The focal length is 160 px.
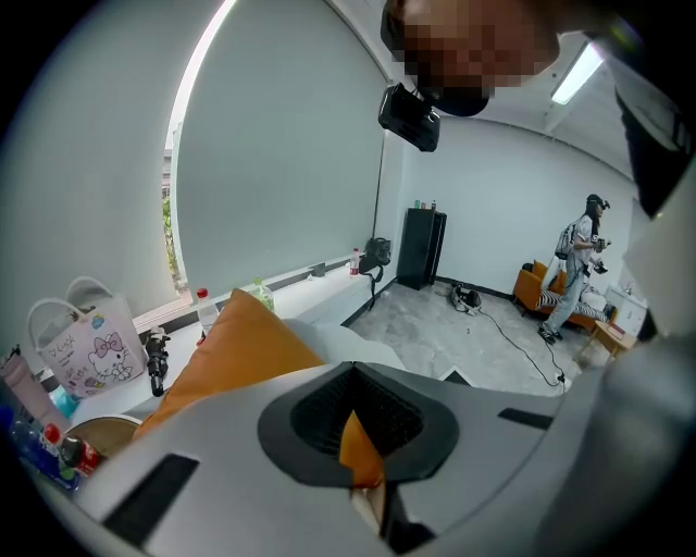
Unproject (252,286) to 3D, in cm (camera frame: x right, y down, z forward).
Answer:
(-44.7, 2.8, 68.6)

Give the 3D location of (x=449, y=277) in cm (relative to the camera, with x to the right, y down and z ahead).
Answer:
(156.3, -4.0, 238.2)

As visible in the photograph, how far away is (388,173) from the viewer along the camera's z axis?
1.532 meters

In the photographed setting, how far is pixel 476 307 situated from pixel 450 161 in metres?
2.090

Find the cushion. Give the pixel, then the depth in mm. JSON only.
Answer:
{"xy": [234, 336], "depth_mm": 253}

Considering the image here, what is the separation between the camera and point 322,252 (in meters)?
1.098

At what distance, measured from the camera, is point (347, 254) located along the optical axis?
1.411 m

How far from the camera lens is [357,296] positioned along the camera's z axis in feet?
4.097

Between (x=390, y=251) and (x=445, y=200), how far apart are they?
1.363 metres

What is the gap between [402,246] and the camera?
208.1 cm

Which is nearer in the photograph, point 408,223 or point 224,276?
point 224,276

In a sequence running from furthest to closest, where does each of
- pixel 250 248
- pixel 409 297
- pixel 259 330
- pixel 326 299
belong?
pixel 409 297 → pixel 326 299 → pixel 250 248 → pixel 259 330

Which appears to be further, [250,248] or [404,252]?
[404,252]

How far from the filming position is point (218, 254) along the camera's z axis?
523 millimetres

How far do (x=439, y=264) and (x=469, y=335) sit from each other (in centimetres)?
143.8

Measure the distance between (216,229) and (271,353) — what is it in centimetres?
52.4

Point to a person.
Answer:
(575, 267)

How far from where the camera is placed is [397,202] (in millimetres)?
1591

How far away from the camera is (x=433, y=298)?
1.847m
